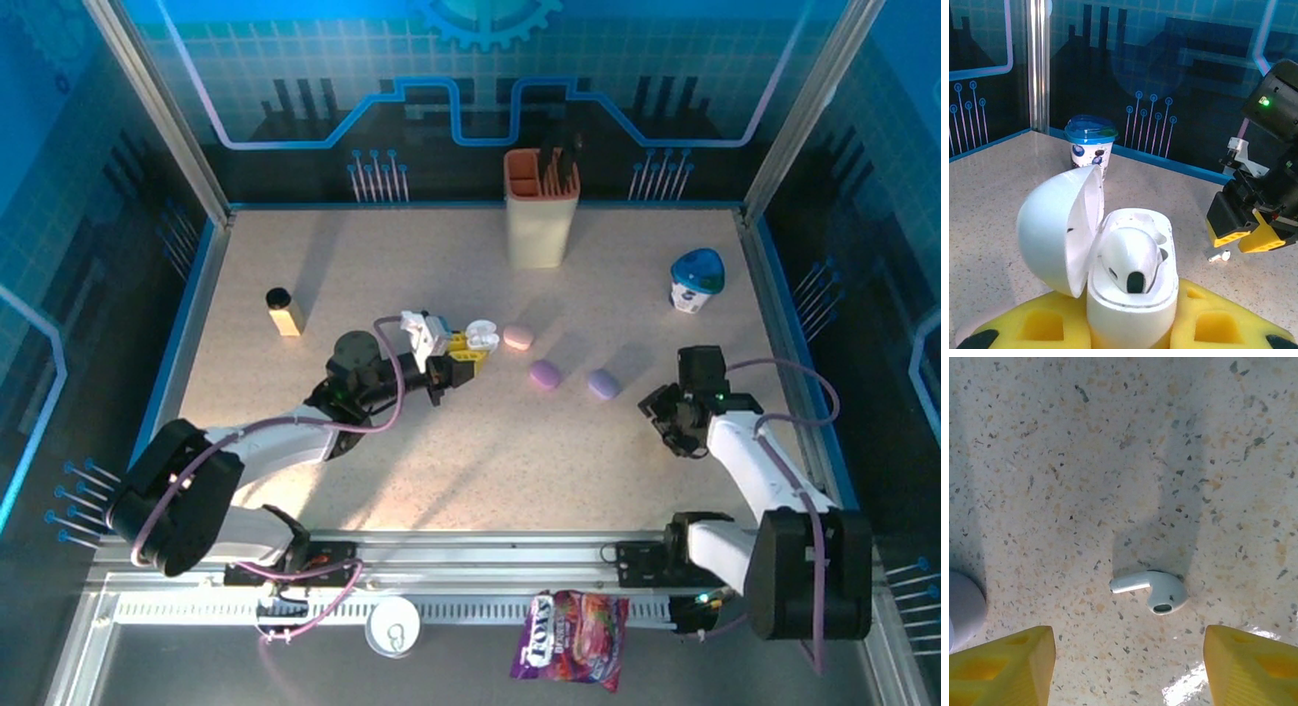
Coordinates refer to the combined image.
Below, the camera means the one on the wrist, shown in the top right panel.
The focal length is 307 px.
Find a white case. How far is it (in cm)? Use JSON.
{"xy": [1130, 314], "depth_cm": 6.0}
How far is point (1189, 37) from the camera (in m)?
0.622
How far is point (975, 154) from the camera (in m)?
0.635
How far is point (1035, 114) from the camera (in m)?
0.818
